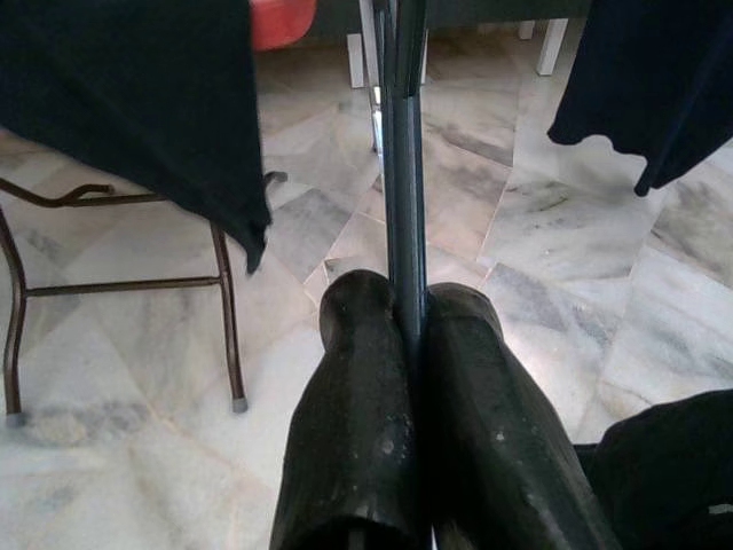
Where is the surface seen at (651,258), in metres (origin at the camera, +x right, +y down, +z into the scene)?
(0.590, -0.035, 0.966)

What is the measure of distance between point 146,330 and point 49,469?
26.9 cm

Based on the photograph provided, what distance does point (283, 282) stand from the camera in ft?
3.152

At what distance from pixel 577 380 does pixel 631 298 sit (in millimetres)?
227

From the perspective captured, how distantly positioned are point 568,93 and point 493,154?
246 millimetres

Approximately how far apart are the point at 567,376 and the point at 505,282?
0.218 metres

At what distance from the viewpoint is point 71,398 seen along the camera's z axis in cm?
82.9

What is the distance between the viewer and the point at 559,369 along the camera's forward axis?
2.718ft

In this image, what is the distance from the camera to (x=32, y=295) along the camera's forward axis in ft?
2.612

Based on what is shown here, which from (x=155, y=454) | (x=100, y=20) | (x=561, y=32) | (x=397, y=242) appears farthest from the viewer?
(x=561, y=32)

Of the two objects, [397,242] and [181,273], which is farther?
[181,273]

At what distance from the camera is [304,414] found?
2.50 inches

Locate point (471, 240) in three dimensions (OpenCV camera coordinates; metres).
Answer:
(0.222, -0.076, 1.013)

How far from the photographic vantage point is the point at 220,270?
78.8 cm

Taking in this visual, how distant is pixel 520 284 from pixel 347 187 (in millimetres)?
470

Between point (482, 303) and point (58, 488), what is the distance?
90.0 cm

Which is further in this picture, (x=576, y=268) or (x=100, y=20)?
(x=576, y=268)

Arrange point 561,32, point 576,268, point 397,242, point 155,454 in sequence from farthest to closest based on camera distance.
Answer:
point 561,32
point 576,268
point 155,454
point 397,242

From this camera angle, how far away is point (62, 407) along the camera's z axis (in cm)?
81.9

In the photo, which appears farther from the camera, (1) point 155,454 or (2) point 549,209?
(2) point 549,209

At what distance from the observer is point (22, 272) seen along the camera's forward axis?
2.627ft

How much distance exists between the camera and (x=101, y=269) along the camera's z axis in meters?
1.000

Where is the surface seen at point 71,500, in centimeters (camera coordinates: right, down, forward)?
(-46.8, 35.4, 72.9)
